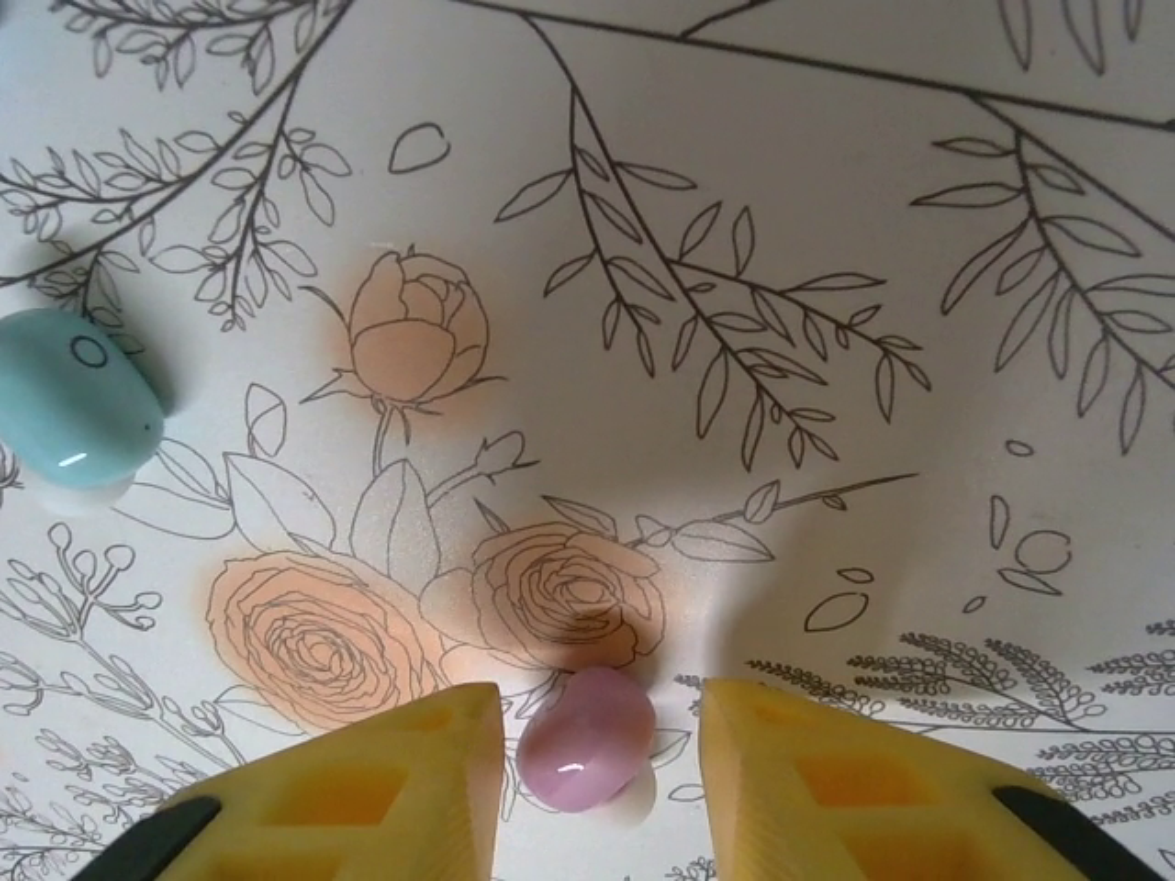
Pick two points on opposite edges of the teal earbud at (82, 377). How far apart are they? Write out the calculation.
Physical size ~ 2.1 cm
Edges: (82, 316), (82, 490)
Size in the image = 490 - 316 = 174 px
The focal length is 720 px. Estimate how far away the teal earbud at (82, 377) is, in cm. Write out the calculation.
Depth = focal length * physical size / size in the image = 720 * 2.1 / 174 = 8.7 cm
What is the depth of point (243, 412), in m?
0.089
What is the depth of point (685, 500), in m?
0.083
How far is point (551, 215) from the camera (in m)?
0.070
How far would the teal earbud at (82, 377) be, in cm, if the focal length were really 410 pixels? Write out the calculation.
Depth = focal length * physical size / size in the image = 410 * 2.1 / 174 = 4.9 cm
